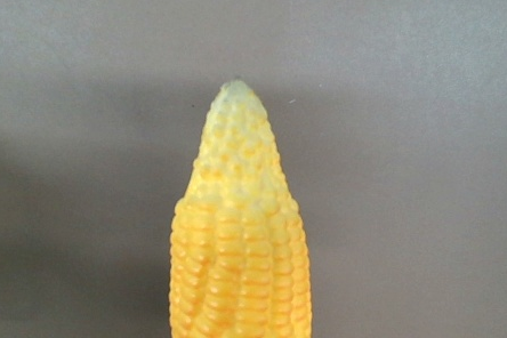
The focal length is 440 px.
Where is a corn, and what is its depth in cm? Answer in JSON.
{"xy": [241, 284], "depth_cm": 11.6}
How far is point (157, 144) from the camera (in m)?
0.373
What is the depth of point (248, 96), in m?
0.124
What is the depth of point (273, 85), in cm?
34.5
